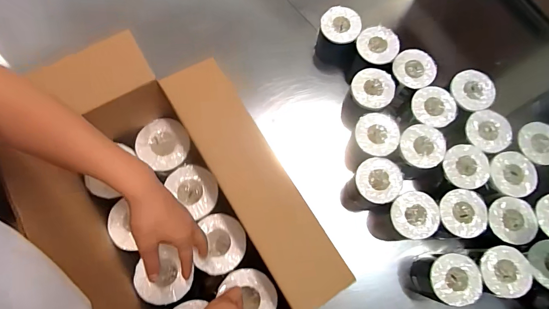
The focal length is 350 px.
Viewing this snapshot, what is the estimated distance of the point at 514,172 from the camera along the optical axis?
2.286 ft

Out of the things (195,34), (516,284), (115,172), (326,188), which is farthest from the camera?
(195,34)

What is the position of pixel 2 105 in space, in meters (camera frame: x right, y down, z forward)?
(-0.271, -0.049, 0.347)

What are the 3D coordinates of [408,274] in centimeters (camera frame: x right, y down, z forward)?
(29.0, 26.0, 75.4)

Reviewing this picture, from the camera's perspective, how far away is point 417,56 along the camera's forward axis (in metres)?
0.767

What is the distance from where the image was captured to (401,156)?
2.346 feet

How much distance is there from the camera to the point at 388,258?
2.577 feet

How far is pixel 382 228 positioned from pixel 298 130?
309 mm

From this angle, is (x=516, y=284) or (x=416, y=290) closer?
(x=516, y=284)

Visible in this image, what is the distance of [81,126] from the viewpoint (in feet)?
1.273

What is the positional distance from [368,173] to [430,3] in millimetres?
563

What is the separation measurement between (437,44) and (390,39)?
0.942 feet

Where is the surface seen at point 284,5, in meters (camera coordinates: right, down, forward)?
(0.028, -0.422, 0.990)

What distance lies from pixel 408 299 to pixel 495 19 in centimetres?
74.8

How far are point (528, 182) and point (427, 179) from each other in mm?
186

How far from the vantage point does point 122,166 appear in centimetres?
41.8

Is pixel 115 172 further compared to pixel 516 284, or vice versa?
pixel 516 284

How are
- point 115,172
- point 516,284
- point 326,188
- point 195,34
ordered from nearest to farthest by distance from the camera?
point 115,172 → point 516,284 → point 326,188 → point 195,34

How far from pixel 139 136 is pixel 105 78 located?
0.159m

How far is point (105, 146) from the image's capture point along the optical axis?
40.7cm

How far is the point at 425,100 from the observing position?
742 millimetres

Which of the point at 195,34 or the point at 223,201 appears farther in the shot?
the point at 195,34

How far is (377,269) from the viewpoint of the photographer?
0.781 m
